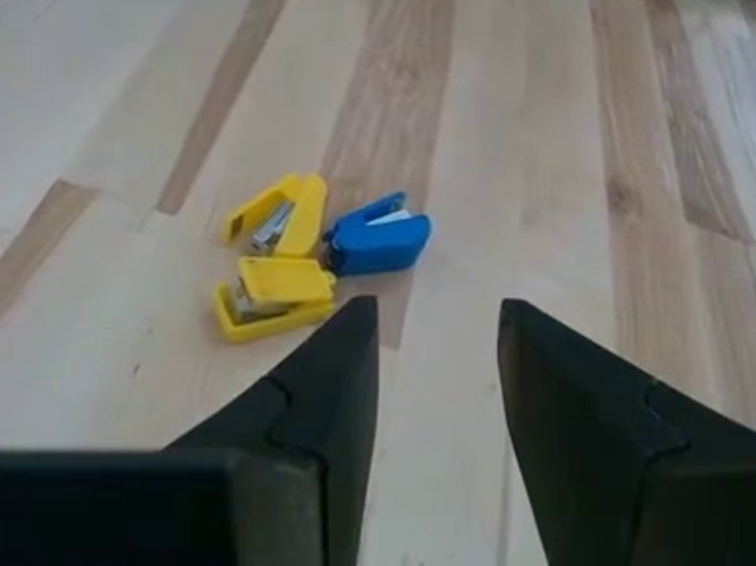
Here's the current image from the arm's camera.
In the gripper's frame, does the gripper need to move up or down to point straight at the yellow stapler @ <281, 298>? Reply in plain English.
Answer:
For pointing at the yellow stapler @ <281, 298>, the required vertical shift in the gripper's frame is down.
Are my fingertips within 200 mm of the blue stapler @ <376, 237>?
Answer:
Yes.
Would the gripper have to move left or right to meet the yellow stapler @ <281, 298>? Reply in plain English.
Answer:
With the gripper as reference, the yellow stapler @ <281, 298> sits to the left.
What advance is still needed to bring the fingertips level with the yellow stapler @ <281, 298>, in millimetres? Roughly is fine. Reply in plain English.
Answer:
To be level with the yellow stapler @ <281, 298>, the gripper must still advance 87 mm.
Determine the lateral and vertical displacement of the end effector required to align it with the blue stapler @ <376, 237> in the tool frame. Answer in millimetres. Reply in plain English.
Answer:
The in-plane displacement from the gripper axis to the blue stapler @ <376, 237> amounts to 12 mm left and 34 mm down.
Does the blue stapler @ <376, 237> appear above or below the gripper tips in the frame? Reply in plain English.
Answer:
In the frame, the blue stapler @ <376, 237> is above the gripper tips.
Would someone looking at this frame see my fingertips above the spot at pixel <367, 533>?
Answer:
Yes.
